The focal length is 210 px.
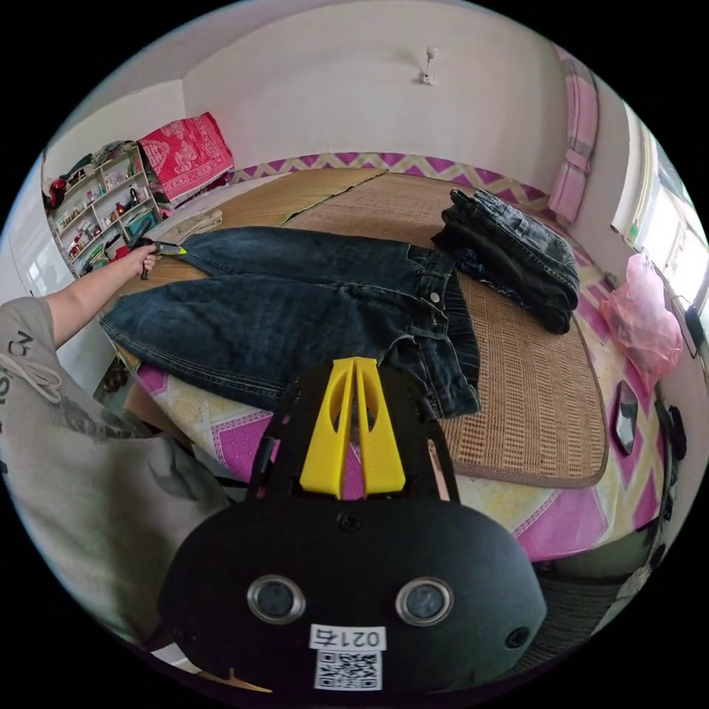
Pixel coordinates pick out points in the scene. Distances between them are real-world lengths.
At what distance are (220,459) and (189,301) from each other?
0.432 meters

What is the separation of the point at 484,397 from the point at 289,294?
428 millimetres

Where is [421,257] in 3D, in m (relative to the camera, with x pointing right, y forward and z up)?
(0.161, 0.483, 0.264)

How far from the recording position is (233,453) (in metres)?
0.282

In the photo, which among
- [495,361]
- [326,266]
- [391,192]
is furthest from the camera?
[391,192]

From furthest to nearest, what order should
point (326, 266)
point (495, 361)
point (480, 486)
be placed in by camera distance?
point (326, 266), point (495, 361), point (480, 486)

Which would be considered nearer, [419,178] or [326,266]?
[326,266]

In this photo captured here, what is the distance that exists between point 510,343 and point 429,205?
0.890 m

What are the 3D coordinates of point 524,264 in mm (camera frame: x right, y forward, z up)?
(399, 377, 231)

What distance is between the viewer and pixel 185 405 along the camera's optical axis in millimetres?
321

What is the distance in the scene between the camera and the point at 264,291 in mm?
431

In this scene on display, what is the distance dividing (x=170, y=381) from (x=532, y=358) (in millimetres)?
772

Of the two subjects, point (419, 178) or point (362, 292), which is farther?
point (419, 178)

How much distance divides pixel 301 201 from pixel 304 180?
2.439 feet

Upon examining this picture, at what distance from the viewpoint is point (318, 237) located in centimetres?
59.6

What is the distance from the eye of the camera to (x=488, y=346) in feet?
1.222

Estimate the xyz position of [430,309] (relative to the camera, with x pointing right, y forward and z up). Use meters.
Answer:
(0.131, 0.361, 0.094)

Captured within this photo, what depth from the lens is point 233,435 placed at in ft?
0.978

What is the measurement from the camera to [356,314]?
38.2 centimetres

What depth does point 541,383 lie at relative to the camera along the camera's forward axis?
1.053 ft

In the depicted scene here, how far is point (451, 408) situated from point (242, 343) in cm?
36.7

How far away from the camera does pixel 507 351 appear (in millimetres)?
364

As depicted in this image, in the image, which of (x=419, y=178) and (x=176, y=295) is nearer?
(x=176, y=295)
